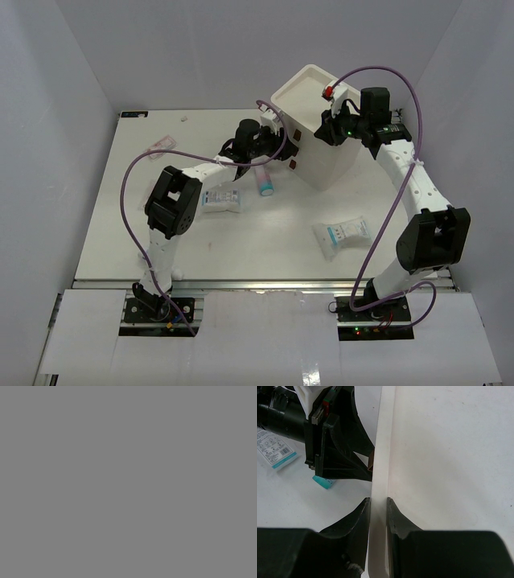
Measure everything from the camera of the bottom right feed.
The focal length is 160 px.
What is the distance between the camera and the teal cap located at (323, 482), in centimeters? 35.3 centimeters
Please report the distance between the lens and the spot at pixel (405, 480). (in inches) 6.2 inches
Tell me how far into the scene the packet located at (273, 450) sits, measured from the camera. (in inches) 14.1 inches
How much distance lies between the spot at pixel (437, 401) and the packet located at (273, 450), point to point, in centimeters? 36.6 centimeters
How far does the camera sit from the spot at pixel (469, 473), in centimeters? 16.5 centimeters
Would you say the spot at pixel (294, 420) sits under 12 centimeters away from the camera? Nope
